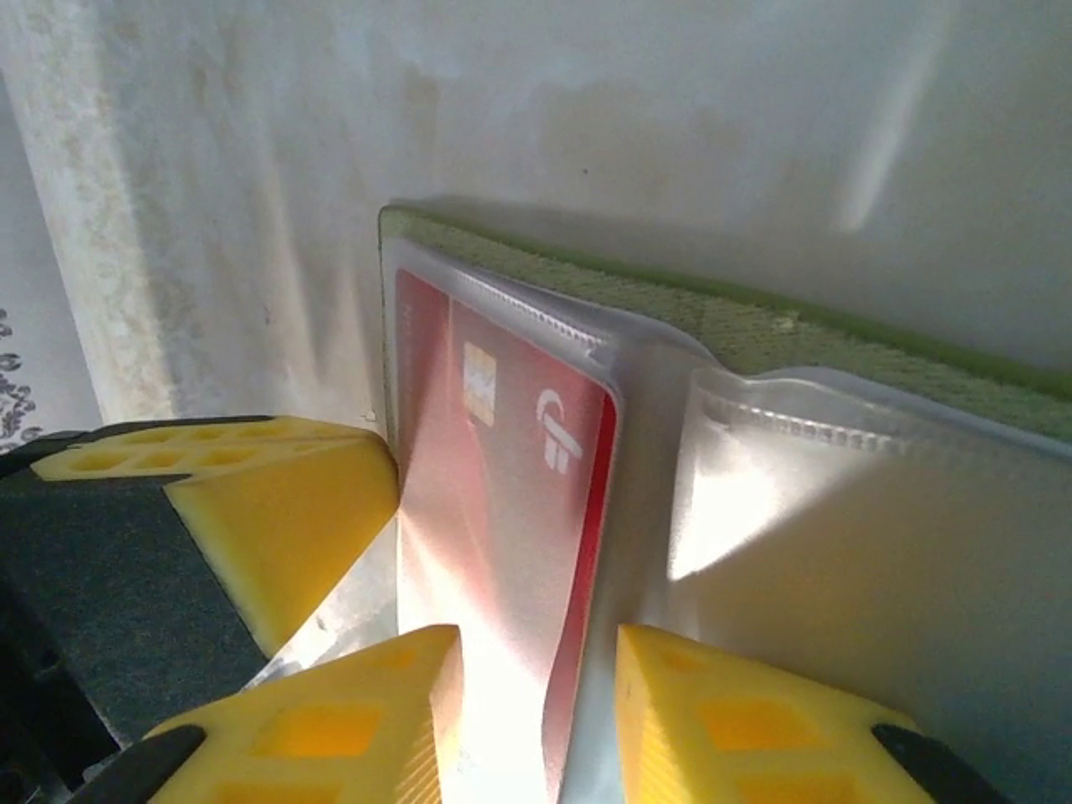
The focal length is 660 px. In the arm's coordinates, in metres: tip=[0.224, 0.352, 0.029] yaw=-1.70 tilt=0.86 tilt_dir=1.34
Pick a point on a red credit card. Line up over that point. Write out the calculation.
Red credit card: at (508, 431)
Where the gripper would land: (615, 610)
Gap right in the picture ≈ -0.025 m
Gap up in the picture ≈ 0.022 m
Picture right, in the arm's axes = (cos(yaw), sin(yaw)) = (cos(-1.70), sin(-1.70)) = (-0.129, -0.992)
Picture up, in the arm's axes = (-sin(yaw), cos(yaw)) = (0.992, -0.129)
Move = gap right × picture right + gap up × picture up = -0.025 × (-0.129, -0.992) + 0.022 × (0.992, -0.129) = (0.025, 0.022) m
Goal = tip + move = (0.224, 0.352) + (0.025, 0.022) = (0.249, 0.374) m
Length of the move = √(0.025² + 0.022²) = 0.033 m
Lined up before moving (within 0.02 m)? 0.033 ≥ 0.02, so no
